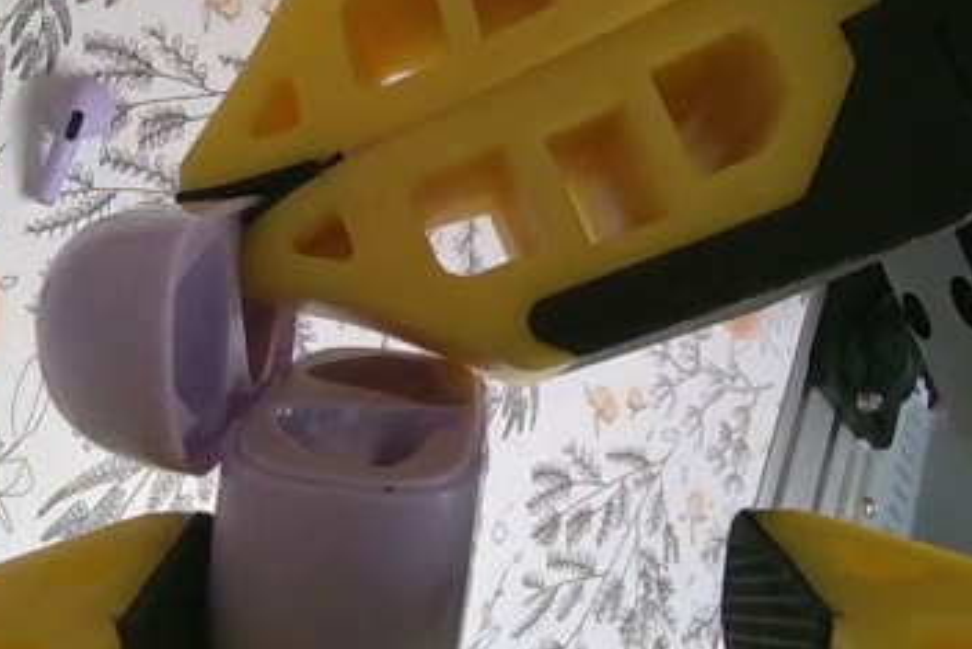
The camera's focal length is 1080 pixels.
Q: Is the lilac charging case at column 327, row 581 located right of the jaws in this frame?
A: no
Q: In the camera view, which horizontal direction from the lid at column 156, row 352 is the gripper in?
A: right
Q: Given the lilac charging case at column 327, row 581, is the lid down or up from it in the picture?
A: up
